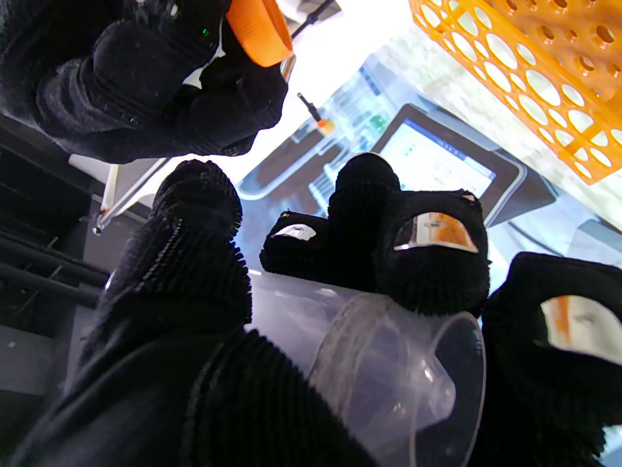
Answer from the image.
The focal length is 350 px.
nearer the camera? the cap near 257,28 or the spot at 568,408 The spot at 568,408
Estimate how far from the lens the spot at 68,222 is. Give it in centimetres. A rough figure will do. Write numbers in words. Three hundred nine centimetres
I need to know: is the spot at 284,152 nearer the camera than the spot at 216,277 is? Nope
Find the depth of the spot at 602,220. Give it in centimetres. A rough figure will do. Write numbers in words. Fifty-five centimetres
